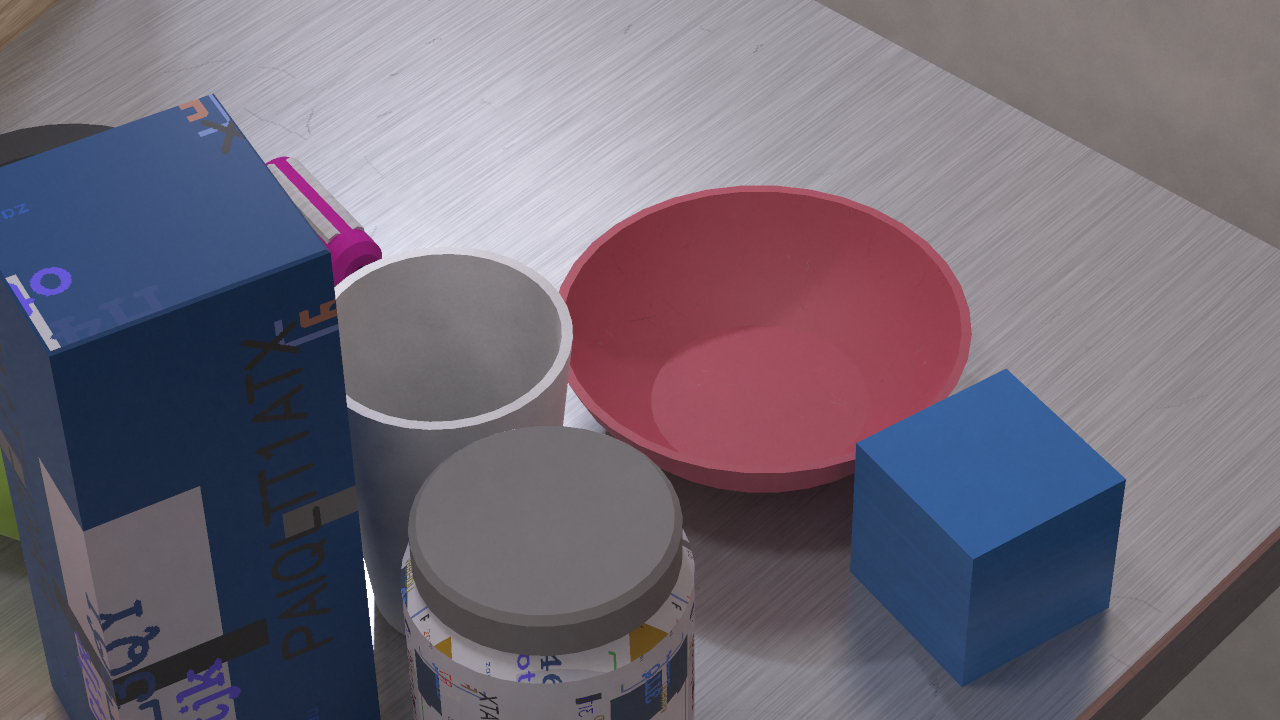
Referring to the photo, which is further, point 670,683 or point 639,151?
point 639,151

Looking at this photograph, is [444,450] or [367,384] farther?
[367,384]

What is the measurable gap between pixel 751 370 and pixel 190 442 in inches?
10.30

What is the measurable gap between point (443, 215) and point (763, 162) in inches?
4.30

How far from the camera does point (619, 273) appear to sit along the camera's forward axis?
99.9 cm

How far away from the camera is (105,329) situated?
0.75 meters

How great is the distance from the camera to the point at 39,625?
895mm

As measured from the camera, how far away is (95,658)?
83.1 centimetres

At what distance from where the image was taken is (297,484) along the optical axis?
2.656 ft

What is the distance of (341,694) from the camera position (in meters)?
0.87

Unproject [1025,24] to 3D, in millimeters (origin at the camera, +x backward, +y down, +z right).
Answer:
(-1248, -130, 150)

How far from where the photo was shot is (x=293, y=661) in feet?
2.79

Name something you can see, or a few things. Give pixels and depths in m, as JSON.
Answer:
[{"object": "jar", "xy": [549, 583], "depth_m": 0.797}]

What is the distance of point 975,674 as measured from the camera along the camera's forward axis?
91.1 centimetres

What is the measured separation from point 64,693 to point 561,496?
0.566ft

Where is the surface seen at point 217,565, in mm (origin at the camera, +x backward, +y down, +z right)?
(-813, 52, -107)

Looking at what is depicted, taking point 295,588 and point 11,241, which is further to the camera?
point 295,588

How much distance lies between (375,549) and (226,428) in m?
0.13
